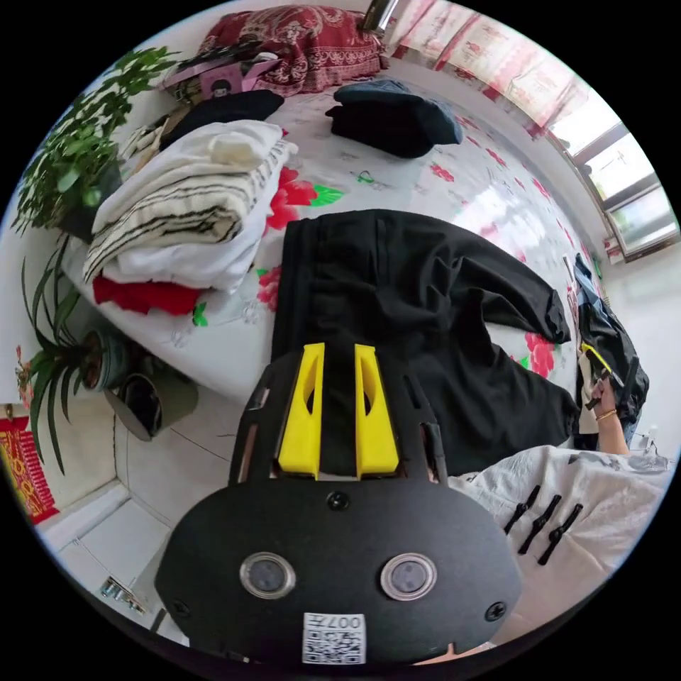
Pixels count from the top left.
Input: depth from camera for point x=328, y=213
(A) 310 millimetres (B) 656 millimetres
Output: (A) 310 millimetres
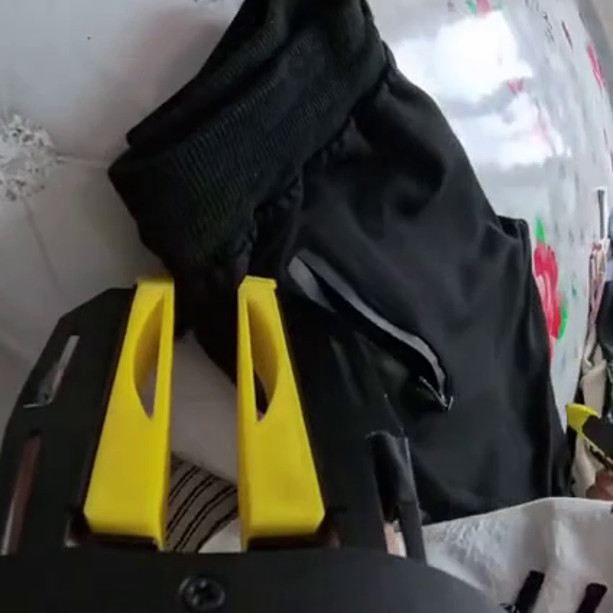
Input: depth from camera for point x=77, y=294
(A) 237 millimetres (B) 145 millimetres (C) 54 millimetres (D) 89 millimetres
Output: (B) 145 millimetres
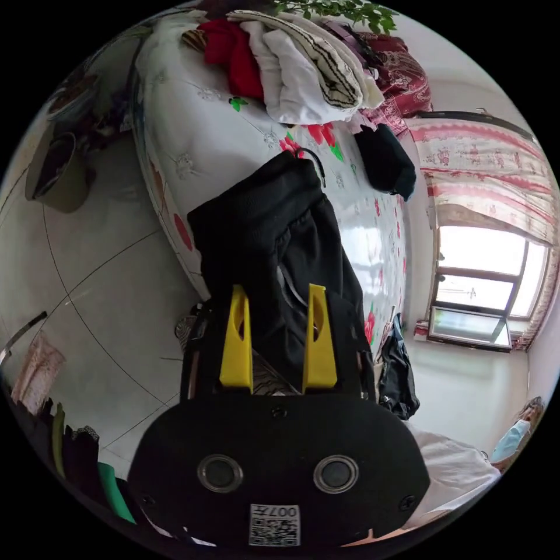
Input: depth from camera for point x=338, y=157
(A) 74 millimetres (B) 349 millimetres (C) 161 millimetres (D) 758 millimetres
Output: (B) 349 millimetres
